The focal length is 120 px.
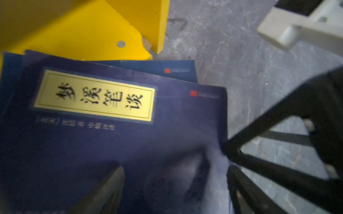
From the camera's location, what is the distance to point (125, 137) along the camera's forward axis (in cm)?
11.2

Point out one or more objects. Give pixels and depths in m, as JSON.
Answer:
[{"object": "yellow title label", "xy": [96, 96], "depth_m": 0.114}]

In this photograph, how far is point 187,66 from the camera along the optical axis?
15.6 cm

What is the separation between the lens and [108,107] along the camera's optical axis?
0.114 meters

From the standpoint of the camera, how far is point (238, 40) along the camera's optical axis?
0.698 feet

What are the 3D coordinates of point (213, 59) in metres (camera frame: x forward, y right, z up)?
(0.193, 0.064, 0.069)

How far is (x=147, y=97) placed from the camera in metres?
0.123

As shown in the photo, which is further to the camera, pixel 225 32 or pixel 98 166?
pixel 225 32

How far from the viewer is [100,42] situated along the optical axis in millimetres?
152

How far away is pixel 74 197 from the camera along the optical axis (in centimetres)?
9.6

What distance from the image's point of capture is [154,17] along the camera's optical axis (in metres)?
0.126

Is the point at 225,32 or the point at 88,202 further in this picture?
the point at 225,32

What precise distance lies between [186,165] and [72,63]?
0.474ft

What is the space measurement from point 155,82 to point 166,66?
0.033 meters

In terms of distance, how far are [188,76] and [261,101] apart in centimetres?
13.0

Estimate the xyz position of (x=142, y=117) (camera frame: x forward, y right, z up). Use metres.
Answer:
(0.118, -0.030, -0.011)

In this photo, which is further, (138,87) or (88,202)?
(138,87)

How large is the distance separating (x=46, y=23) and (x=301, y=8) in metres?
0.249
